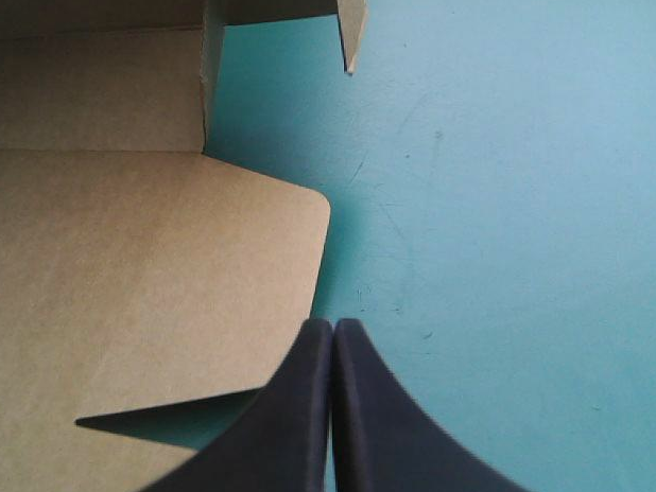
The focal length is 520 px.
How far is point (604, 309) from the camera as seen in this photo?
30.6 centimetres

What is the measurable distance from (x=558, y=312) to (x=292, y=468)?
0.902 feet

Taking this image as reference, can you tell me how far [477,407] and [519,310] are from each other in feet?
0.219

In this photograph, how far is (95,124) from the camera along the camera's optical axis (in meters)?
0.356

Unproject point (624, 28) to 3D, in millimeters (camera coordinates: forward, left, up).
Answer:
(509, -290, 214)

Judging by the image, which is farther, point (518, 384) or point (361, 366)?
point (518, 384)

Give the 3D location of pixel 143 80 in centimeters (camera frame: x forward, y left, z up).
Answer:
(34.8, 12.4, 11.2)

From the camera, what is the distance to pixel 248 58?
1.577ft

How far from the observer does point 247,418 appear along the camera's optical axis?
0.080 m

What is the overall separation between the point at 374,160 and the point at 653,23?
35.1cm

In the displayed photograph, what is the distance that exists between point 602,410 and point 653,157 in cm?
21.7

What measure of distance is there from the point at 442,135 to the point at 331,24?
0.196 metres

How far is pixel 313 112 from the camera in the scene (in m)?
0.428

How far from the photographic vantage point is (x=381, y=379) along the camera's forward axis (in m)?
0.092

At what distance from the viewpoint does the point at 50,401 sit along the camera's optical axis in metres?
0.254

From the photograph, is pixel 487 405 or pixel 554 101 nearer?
pixel 487 405

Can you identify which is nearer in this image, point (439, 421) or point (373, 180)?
point (439, 421)

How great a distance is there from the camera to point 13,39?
14.54 inches

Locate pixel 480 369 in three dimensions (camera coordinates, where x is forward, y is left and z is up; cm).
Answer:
(28.2, -8.0, -6.5)

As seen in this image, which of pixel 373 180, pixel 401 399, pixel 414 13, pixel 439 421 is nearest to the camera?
pixel 401 399

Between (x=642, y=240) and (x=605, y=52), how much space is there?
23.2 cm

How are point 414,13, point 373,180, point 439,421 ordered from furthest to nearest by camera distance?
1. point 414,13
2. point 373,180
3. point 439,421

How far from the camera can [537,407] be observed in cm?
26.9
